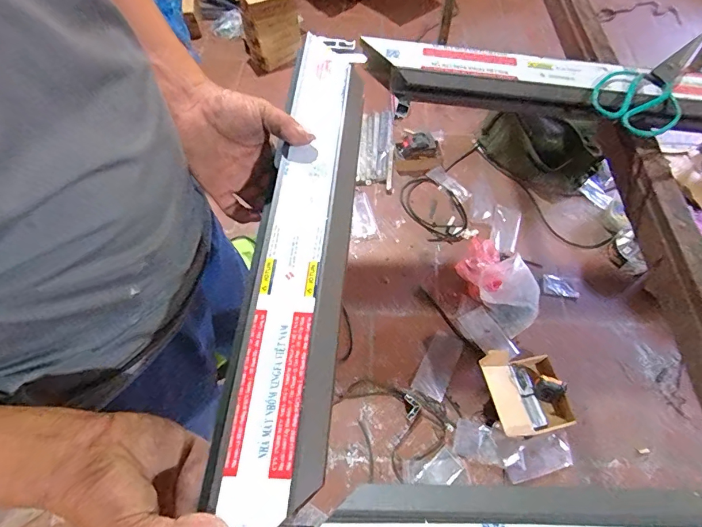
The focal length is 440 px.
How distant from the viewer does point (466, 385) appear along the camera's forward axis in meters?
1.193

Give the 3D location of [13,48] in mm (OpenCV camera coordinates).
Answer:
(-159, -102, 220)

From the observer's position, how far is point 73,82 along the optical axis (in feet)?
0.847

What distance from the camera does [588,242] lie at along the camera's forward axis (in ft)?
4.676

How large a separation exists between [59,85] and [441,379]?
1.134 metres

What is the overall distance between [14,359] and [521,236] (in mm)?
1429

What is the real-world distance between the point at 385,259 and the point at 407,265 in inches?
2.95

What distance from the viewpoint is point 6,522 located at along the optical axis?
1.073 metres

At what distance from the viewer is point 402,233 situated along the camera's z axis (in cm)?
147.5

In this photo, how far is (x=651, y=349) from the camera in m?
1.245

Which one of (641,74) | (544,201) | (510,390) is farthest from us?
(544,201)

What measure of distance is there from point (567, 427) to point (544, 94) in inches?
38.92

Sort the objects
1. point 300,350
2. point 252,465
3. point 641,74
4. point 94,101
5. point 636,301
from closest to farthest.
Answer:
point 94,101, point 252,465, point 300,350, point 641,74, point 636,301

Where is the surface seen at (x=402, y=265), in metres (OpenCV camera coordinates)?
(0.172, 0.006, 1.412)

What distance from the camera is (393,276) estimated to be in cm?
139.2

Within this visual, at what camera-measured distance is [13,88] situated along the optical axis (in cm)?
22.4

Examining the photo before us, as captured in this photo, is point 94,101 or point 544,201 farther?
point 544,201

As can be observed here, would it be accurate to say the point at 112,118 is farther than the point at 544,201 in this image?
No

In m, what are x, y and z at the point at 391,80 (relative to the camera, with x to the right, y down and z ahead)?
(0.053, -0.233, 0.552)

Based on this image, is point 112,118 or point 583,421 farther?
point 583,421

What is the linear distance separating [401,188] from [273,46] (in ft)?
2.693

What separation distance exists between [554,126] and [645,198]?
1042 mm

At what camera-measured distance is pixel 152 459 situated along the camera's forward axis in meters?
0.318
